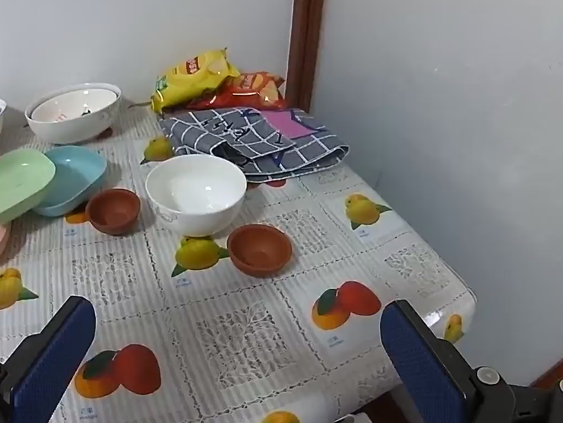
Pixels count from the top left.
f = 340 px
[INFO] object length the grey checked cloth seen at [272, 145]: 28.2 cm
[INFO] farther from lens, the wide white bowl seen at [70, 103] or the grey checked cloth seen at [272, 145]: The wide white bowl
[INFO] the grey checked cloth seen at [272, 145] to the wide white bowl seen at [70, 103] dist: 43.7 cm
